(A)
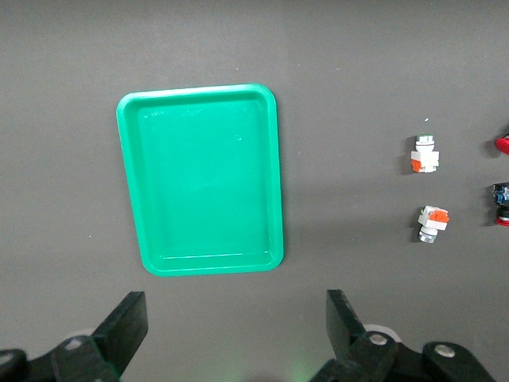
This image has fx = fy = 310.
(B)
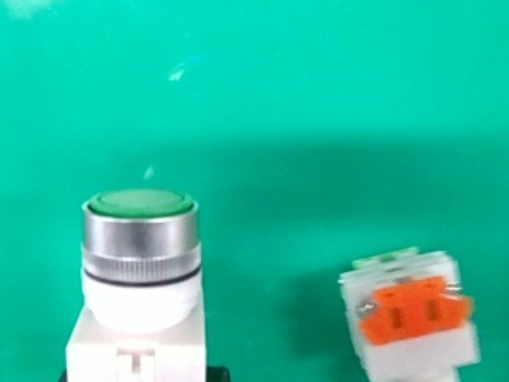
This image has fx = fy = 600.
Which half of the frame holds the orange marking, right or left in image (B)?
Right.
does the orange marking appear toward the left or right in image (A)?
Right.
